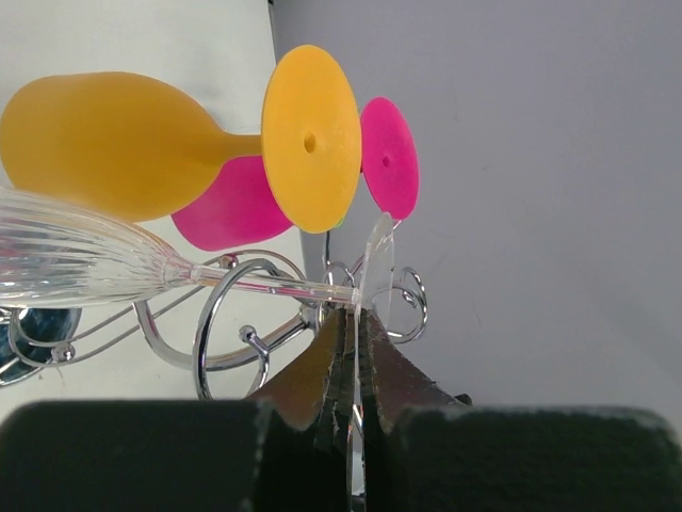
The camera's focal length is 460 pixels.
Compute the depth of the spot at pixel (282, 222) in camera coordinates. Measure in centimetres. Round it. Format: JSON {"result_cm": 33}
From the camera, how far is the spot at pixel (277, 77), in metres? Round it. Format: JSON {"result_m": 0.17}
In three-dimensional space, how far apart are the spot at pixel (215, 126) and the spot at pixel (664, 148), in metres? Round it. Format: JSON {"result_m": 0.73}
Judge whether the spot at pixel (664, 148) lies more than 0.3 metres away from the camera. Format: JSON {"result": true}
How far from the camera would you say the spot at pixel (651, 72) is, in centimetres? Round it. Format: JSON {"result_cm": 66}
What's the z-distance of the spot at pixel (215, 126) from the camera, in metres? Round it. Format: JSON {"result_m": 0.23}
